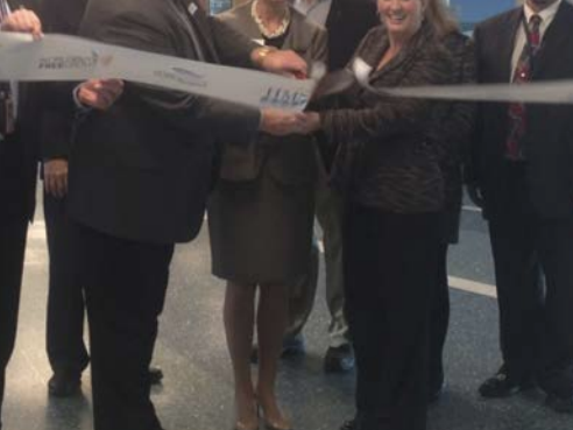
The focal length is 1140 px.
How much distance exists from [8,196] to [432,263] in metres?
1.42

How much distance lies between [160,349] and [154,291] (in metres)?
1.41

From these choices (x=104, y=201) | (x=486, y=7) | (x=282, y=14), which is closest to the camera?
(x=104, y=201)

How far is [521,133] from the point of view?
4269mm

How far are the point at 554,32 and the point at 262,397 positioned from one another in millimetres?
1707

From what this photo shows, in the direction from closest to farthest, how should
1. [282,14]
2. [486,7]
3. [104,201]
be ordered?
1. [104,201]
2. [282,14]
3. [486,7]

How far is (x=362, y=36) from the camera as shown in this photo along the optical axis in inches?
178

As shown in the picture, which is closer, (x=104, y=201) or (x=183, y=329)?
(x=104, y=201)

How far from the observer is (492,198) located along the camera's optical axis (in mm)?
4396

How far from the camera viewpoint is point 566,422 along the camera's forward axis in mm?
4259

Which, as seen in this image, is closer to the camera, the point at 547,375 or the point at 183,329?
the point at 547,375

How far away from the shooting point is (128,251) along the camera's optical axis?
3.50 m

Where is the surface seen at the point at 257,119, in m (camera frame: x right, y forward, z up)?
(-0.09, 3.42, 0.29)

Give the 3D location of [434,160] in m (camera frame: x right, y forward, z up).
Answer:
(0.50, 3.84, 0.18)

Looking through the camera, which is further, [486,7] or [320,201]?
[486,7]

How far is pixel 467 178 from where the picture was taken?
442 centimetres

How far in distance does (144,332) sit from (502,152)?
156 centimetres

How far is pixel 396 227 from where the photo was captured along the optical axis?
3.80 metres

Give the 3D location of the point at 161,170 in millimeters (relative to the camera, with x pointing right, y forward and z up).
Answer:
(-376, 3405, 133)

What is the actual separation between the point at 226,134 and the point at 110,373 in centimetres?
86

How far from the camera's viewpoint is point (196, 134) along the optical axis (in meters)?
3.47

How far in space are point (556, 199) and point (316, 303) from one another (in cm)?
184

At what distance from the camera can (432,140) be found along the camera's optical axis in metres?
3.83
